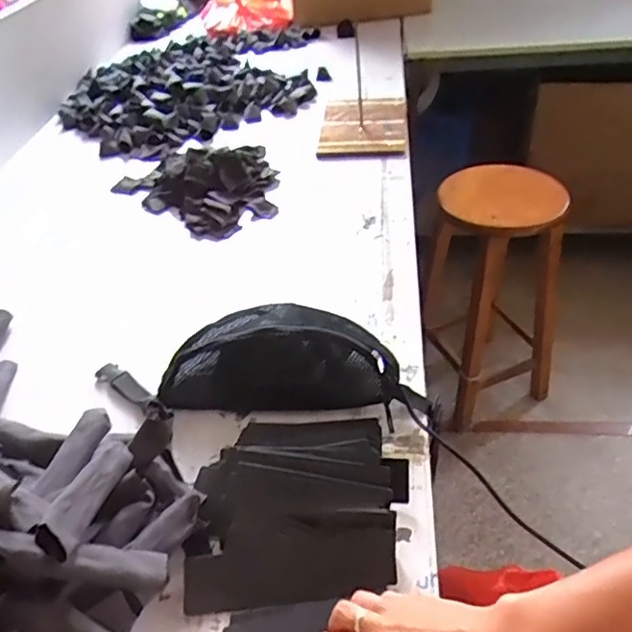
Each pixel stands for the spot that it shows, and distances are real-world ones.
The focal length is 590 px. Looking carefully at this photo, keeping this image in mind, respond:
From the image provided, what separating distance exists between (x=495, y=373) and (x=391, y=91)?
79.8 centimetres

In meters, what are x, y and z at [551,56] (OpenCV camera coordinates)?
(0.637, -0.702, 1.586)

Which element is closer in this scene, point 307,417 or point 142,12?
point 307,417

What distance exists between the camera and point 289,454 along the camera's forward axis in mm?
579

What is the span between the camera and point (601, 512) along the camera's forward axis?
1.416 meters

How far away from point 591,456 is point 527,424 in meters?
0.175

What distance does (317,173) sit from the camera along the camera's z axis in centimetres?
114.6

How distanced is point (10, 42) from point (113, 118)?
366mm

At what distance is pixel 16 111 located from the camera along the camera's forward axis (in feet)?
5.068

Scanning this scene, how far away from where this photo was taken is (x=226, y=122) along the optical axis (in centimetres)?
133.0

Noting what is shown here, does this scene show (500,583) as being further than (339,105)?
No

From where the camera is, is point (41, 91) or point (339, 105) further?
point (41, 91)

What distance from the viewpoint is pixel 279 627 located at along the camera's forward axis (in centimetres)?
51.4

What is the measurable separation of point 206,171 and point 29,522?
2.348 ft

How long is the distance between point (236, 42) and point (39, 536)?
155.9 cm

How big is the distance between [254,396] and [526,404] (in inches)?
45.98

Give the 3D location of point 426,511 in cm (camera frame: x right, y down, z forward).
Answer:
(11.1, 19.6, 59.0)

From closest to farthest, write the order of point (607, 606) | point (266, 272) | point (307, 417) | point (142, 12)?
point (607, 606) → point (307, 417) → point (266, 272) → point (142, 12)

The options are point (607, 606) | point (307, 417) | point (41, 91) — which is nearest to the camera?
point (607, 606)

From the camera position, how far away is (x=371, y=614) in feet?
1.479

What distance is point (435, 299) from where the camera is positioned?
1.534 metres

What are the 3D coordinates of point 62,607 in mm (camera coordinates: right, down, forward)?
(-202, 233, 469)

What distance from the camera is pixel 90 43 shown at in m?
1.637
